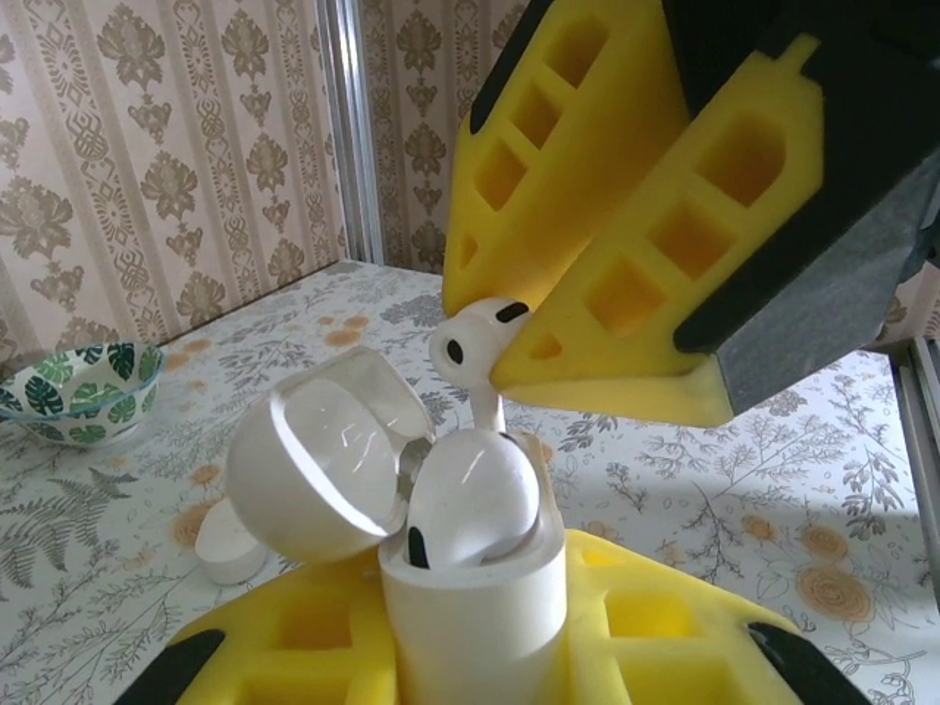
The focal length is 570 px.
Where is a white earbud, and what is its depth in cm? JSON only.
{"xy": [475, 495], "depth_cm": 6.4}
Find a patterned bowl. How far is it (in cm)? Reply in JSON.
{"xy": [69, 397], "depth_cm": 50.1}
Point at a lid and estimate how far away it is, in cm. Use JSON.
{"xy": [325, 448], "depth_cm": 6.3}
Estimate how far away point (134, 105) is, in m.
0.573
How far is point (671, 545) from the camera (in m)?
0.367
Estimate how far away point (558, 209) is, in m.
0.100
